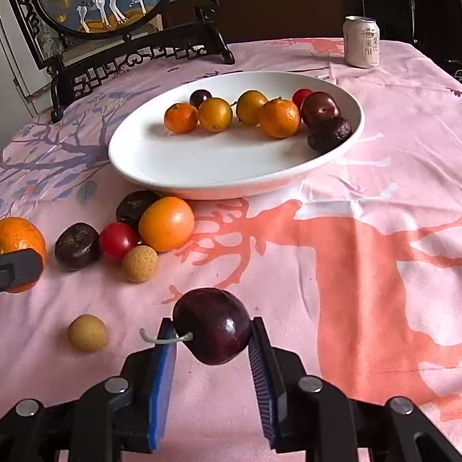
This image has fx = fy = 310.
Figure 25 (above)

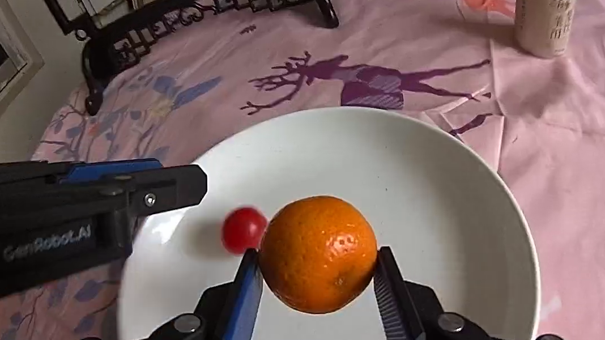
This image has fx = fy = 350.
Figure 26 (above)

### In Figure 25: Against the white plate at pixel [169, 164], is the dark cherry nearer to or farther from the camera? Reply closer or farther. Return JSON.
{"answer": "closer"}

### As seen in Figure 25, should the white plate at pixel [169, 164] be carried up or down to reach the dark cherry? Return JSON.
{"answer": "down"}

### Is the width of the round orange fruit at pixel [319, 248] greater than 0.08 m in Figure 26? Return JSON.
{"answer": false}

